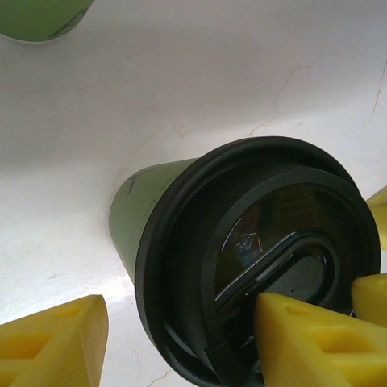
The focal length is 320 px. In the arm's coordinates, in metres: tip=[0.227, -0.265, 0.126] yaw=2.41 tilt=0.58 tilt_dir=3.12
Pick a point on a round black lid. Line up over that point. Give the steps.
Round black lid: at (271, 251)
Going straight down, the gripper lands at: (180, 311)
Gap right in the picture ≈ 0.025 m
Gap up in the picture ≈ 0.017 m
Picture right, in the arm's axes = (cos(yaw), sin(yaw)) = (cos(2.41), sin(2.41)) = (-0.744, 0.668)
Picture up, in the arm's axes = (-sin(yaw), cos(yaw)) = (-0.668, -0.744)
Move = gap right × picture right + gap up × picture up = 0.025 × (-0.744, 0.668) + 0.017 × (-0.668, -0.744) = (-0.030, 0.004) m
New position = tip + move = (0.227, -0.265) + (-0.030, 0.004) = (0.197, -0.261) m
Distance to move = √((-0.030)² + 0.004²) = 0.030 m
Already lined up (within 0.02 m)? 0.030 ≥ 0.02, so no
